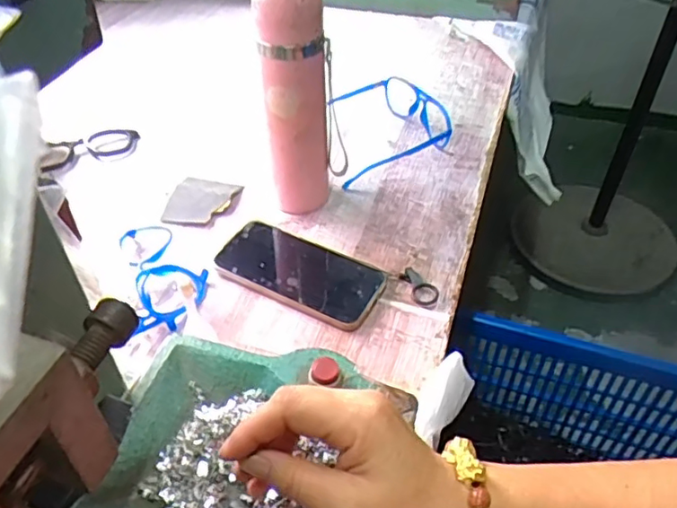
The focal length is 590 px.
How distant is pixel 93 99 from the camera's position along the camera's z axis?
3.087 feet

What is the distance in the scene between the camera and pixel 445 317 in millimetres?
536

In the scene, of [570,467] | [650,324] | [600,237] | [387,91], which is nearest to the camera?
[570,467]

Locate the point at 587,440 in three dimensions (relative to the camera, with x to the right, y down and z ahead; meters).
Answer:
(0.460, 0.344, 1.084)

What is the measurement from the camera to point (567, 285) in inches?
62.53

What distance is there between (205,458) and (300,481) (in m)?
0.099

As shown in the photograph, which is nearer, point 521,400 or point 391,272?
point 391,272

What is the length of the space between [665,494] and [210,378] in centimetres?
29.2

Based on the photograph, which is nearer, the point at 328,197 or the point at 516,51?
the point at 328,197

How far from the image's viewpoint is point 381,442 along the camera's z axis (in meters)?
0.301

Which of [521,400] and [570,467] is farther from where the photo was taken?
[521,400]

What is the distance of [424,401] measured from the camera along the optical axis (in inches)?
18.57

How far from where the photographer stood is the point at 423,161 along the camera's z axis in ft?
2.301

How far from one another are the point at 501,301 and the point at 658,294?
413 millimetres

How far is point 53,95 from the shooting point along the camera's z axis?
1.001 meters

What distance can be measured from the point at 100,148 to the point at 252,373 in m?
0.438

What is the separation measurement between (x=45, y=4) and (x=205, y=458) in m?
0.277

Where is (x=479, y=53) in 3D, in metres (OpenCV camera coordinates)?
(0.217, -0.310, 0.908)

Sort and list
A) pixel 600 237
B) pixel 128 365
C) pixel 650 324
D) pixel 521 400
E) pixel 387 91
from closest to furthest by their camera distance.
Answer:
pixel 128 365 < pixel 387 91 < pixel 521 400 < pixel 650 324 < pixel 600 237

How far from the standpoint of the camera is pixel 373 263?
0.582 m

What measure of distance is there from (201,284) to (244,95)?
0.190 metres

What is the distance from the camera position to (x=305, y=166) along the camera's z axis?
2.007 ft

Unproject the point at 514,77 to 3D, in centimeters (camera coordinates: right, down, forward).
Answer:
(25.8, -25.8, 85.8)
